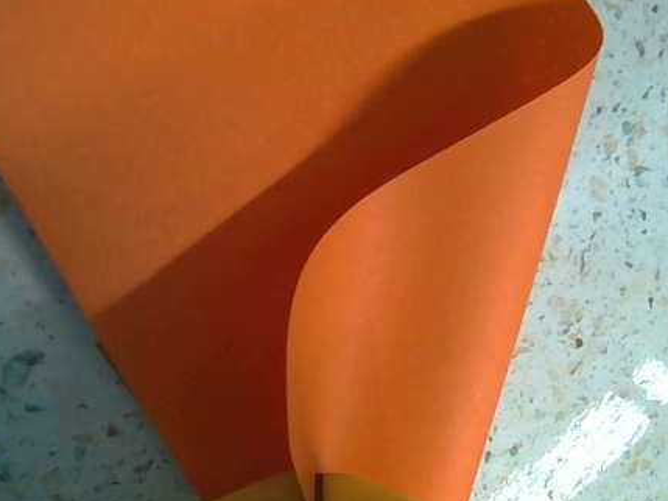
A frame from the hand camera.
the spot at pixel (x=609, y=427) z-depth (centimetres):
13.0
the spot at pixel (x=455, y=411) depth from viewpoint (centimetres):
10.5
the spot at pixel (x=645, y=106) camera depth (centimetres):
12.8
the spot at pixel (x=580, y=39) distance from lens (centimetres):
11.6
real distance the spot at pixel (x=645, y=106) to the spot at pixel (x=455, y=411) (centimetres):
7.5
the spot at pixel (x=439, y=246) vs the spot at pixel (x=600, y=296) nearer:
spot at pixel (x=439, y=246)
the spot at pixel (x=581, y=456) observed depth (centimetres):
12.7
